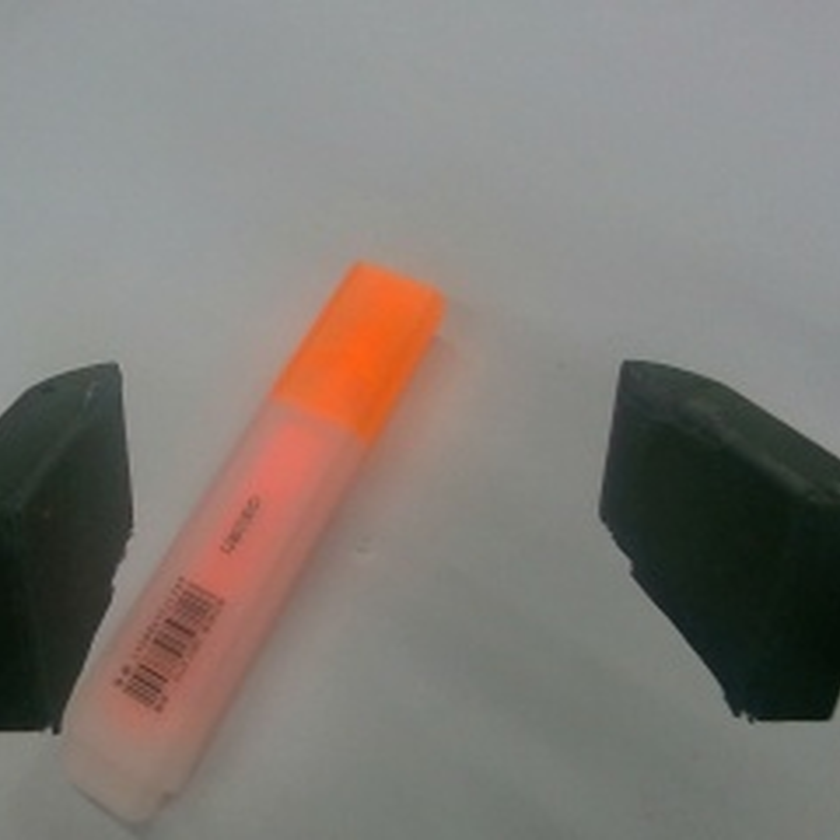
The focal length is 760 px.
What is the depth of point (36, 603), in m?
0.07
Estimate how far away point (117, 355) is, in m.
0.19
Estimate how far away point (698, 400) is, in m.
0.09
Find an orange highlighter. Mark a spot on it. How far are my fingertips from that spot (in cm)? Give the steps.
Where the fingertips would meet: pixel (373, 478), depth ≈ 11.2 cm
Orange highlighter: pixel (152, 694), depth ≈ 13.5 cm
Ahead = object depth - fingertip depth = 13.5 - 11.2 = 2.3 cm
Right of the fingertips ≈ -3.7 cm
Down from the fingertips ≈ 4.0 cm
Straight-line distance = √(ahead² + right² + down²) = √(2.3² + (-3.7)² + 4.0²) = 5.9 cm
